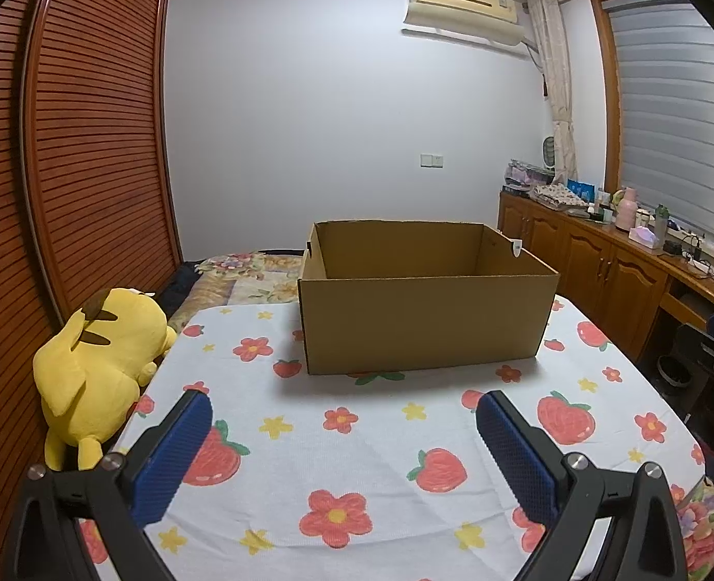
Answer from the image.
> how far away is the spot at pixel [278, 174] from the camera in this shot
around 200 centimeters
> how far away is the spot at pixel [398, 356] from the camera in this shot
around 35 centimeters
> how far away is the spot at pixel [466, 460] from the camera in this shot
around 24 centimeters
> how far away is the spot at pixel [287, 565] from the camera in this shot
around 16 centimeters
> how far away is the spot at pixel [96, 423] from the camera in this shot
around 40 centimeters
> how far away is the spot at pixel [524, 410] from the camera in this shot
around 29 centimeters
